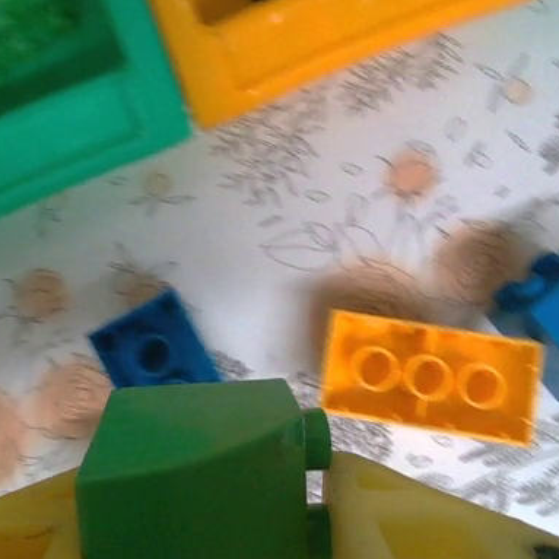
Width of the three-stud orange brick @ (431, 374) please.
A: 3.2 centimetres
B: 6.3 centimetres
A
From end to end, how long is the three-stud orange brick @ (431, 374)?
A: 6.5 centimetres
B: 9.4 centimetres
A
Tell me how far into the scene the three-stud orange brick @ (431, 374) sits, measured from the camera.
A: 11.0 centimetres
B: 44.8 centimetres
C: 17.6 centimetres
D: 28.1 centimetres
C
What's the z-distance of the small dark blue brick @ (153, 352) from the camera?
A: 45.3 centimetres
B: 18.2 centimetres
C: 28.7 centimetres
B
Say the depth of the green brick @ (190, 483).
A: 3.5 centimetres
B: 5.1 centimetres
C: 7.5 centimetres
C
